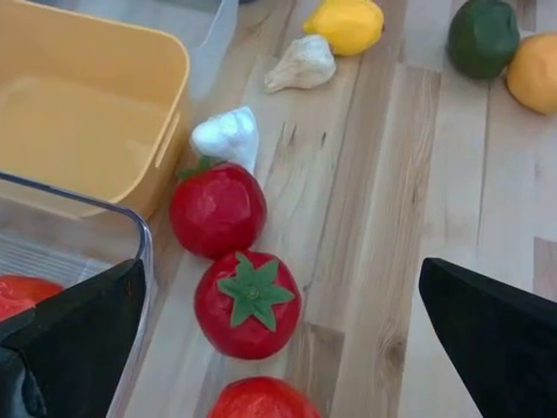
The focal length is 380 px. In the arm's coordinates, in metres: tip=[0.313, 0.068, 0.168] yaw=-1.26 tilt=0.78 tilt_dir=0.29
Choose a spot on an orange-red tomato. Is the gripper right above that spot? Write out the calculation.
Orange-red tomato: pixel (261, 396)
Going straight down, the gripper lands at: (263, 331)
Offset right in the picture ≈ 0.000 m
Offset up in the picture ≈ -0.034 m
Picture right, in the arm's axes = (cos(yaw), sin(yaw)) = (cos(-1.26), sin(-1.26)) = (0.306, -0.952)
Picture up, in the arm's axes = (-sin(yaw), cos(yaw)) = (0.952, 0.306)
Move = offset right × picture right + offset up × picture up = 0.000 × (0.306, -0.952) + (-0.034) × (0.952, 0.306) = (-0.032, -0.010) m
New position = tip + move = (0.313, 0.068) + (-0.032, -0.010) = (0.281, 0.058) m
Length of the move = √((-0.032)² + (-0.010)²) = 0.034 m
Lined up (within 0.02 m)? 0.034 ≥ 0.02, so no
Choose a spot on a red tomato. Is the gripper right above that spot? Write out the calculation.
Red tomato: pixel (246, 297)
Going straight down, the gripper lands at: (263, 331)
Offset right in the picture ≈ -0.009 m
Offset up in the picture ≈ 0.018 m
Picture right, in the arm's axes = (cos(yaw), sin(yaw)) = (cos(-1.26), sin(-1.26)) = (0.306, -0.952)
Picture up, in the arm's axes = (-sin(yaw), cos(yaw)) = (0.952, 0.306)
Move = offset right × picture right + offset up × picture up = -0.009 × (0.306, -0.952) + 0.018 × (0.952, 0.306) = (0.014, 0.014) m
New position = tip + move = (0.313, 0.068) + (0.014, 0.014) = (0.327, 0.082) m
Length of the move = √(0.014² + 0.014²) = 0.01980 m
Lined up (within 0.02 m)? 0.01980 < 0.02, so yes
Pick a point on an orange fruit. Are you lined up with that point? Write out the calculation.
Orange fruit: pixel (555, 70)
Going straight down, the gripper lands at: (263, 331)
Offset right in the picture ≈ 0.244 m
Offset up in the picture ≈ 0.206 m
Picture right, in the arm's axes = (cos(yaw), sin(yaw)) = (cos(-1.26), sin(-1.26)) = (0.306, -0.952)
Picture up, in the arm's axes = (-sin(yaw), cos(yaw)) = (0.952, 0.306)
Move = offset right × picture right + offset up × picture up = 0.244 × (0.306, -0.952) + 0.206 × (0.952, 0.306) = (0.271, -0.169) m
New position = tip + move = (0.313, 0.068) + (0.271, -0.169) = (0.584, -0.101) m
Length of the move = √(0.271² + (-0.169)²) = 0.319 m
Lined up (within 0.02 m)? 0.319 ≥ 0.02, so no
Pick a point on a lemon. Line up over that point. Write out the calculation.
Lemon: pixel (346, 21)
Going straight down, the gripper lands at: (263, 331)
Offset right in the picture ≈ 0.078 m
Offset up in the picture ≈ 0.263 m
Picture right, in the arm's axes = (cos(yaw), sin(yaw)) = (cos(-1.26), sin(-1.26)) = (0.306, -0.952)
Picture up, in the arm's axes = (-sin(yaw), cos(yaw)) = (0.952, 0.306)
Move = offset right × picture right + offset up × picture up = 0.078 × (0.306, -0.952) + 0.263 × (0.952, 0.306) = (0.274, 0.006) m
New position = tip + move = (0.313, 0.068) + (0.274, 0.006) = (0.587, 0.074) m
Length of the move = √(0.274² + 0.006²) = 0.274 m
Lined up before moving (within 0.02 m)? 0.274 ≥ 0.02, so no
